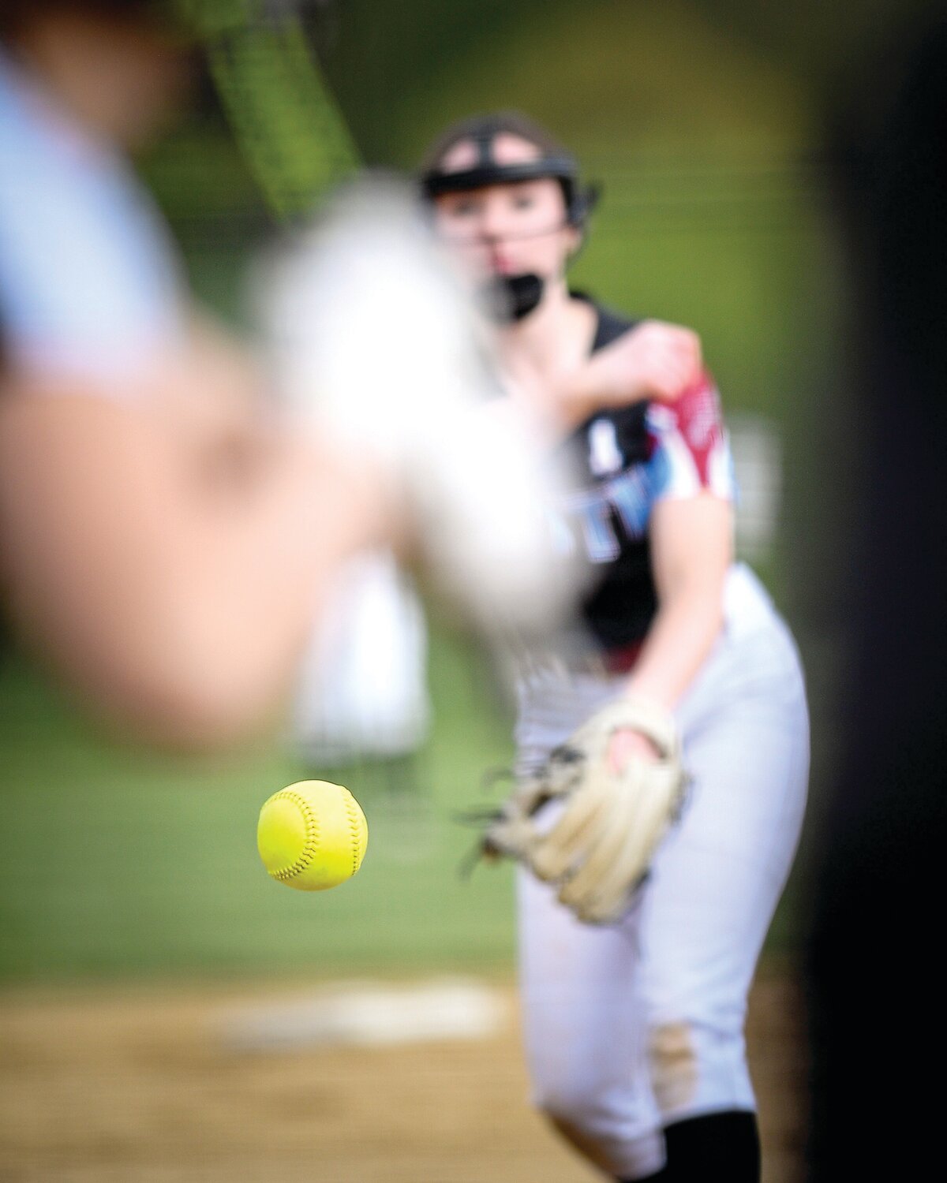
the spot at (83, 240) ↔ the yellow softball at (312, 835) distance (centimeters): 59
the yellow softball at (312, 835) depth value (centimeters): 189
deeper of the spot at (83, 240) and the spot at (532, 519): spot at (532, 519)
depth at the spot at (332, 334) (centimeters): 214
